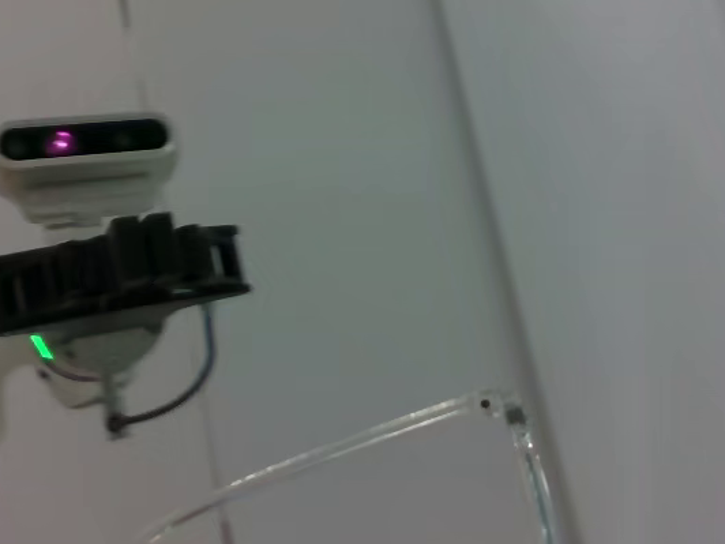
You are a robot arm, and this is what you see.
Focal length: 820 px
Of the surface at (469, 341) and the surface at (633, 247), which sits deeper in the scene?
The surface at (469, 341)
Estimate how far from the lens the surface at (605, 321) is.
~76.4 centimeters
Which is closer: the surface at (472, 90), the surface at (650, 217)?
The surface at (650, 217)
